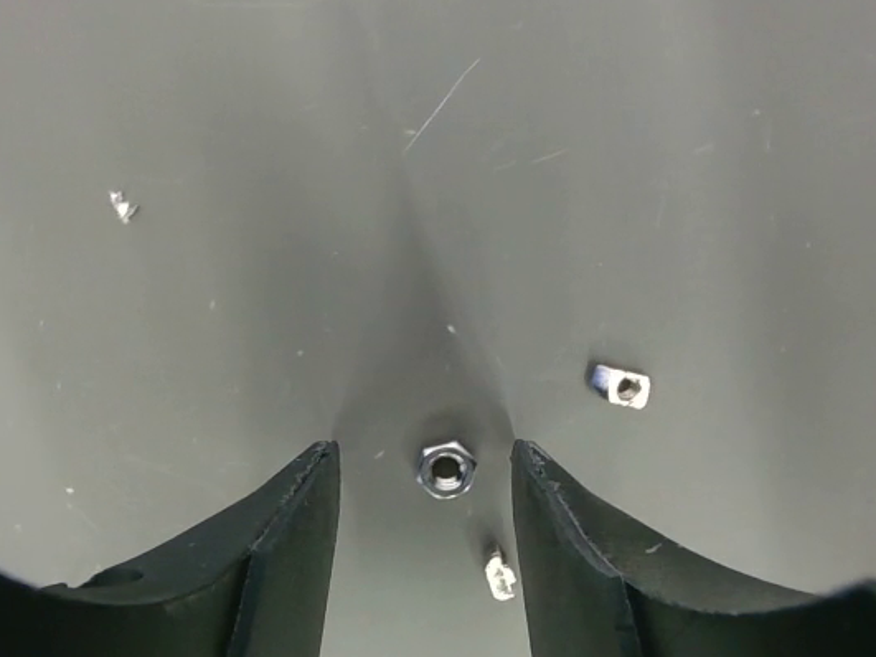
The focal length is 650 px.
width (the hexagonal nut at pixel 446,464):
0.6 in
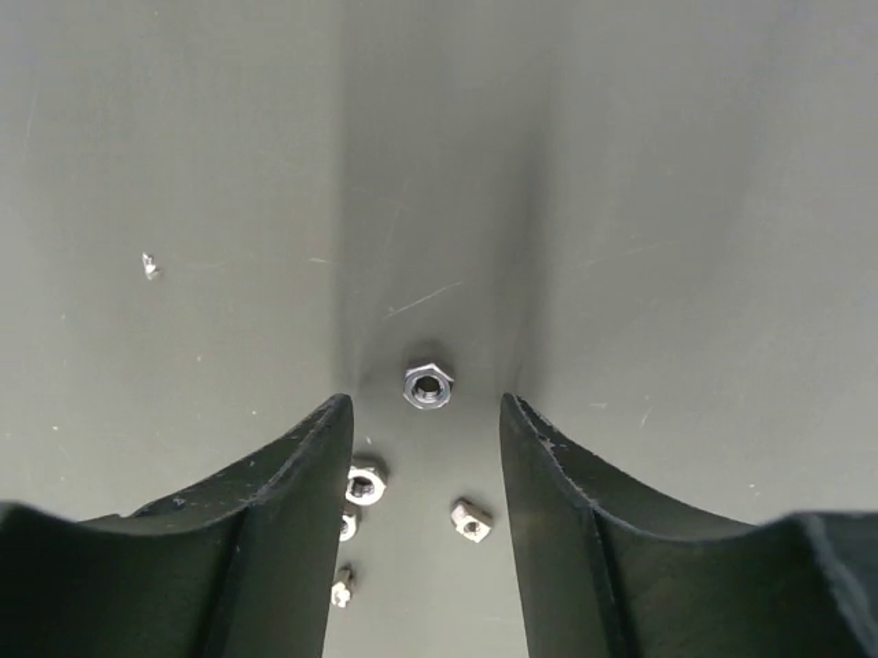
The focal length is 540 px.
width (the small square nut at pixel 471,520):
0.5 in
